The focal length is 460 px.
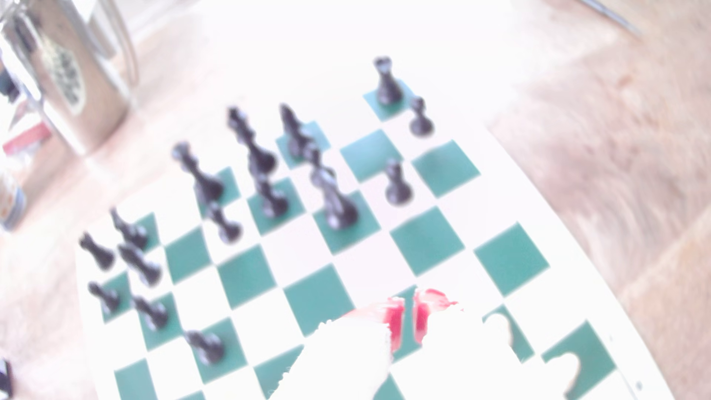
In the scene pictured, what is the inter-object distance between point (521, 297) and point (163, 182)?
0.279 metres

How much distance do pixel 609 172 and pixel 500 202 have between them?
86 mm

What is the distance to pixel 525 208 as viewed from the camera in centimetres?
27.3

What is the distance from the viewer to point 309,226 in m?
0.290

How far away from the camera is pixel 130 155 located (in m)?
0.361

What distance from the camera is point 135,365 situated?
254 mm

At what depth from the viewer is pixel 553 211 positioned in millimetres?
268

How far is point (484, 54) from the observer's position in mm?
352

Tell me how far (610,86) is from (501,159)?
131 millimetres

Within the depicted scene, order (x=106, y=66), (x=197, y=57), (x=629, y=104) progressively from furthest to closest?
(x=197, y=57) → (x=106, y=66) → (x=629, y=104)

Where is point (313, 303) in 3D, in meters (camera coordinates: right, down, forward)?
(-0.035, 0.055, 0.263)

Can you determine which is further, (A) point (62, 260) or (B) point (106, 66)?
(B) point (106, 66)

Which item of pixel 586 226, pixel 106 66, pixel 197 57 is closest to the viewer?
pixel 586 226

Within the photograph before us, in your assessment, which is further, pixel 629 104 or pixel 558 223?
pixel 629 104

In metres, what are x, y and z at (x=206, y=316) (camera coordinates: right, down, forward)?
(-0.107, 0.068, 0.268)

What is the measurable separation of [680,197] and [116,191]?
0.451 meters

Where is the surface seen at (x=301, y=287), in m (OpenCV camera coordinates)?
(-0.043, 0.047, 0.269)

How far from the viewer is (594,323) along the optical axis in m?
0.226

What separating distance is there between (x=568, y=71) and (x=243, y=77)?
283 millimetres

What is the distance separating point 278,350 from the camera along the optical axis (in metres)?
0.250

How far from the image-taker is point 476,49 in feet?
1.166

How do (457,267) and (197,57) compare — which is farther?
(197,57)

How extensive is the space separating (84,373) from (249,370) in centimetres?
14.8
